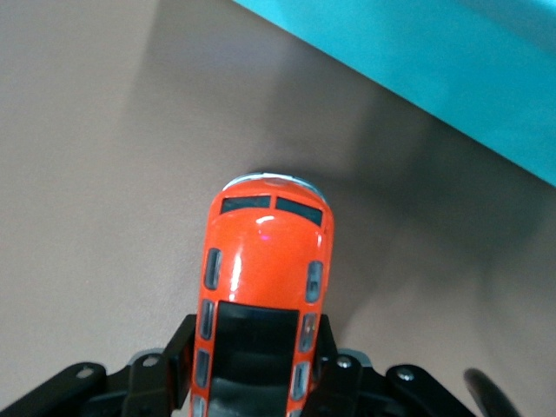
Checking: how far is the bus at [265, 295] from my camera right now? 11.1 cm.
The spot at pixel [515, 75] is how far from the camera? 9.0 cm.
Does the spot at pixel [473, 99] fall at a range of less than 20 cm from the camera? Return a boolean. True
depth from camera for the spot at pixel [127, 139] 17.1 cm.
